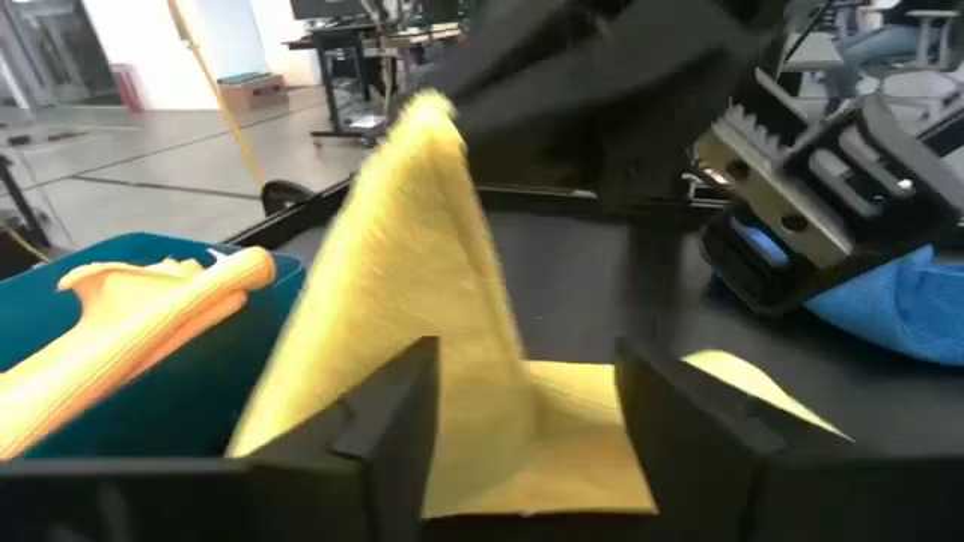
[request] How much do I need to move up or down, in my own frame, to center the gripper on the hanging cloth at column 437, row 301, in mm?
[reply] up: 14
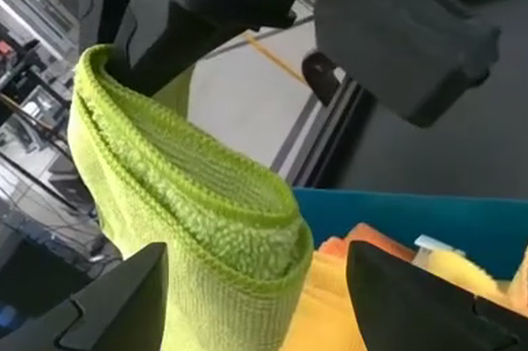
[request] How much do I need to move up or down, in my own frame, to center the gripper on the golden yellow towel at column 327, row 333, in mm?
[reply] down: 66
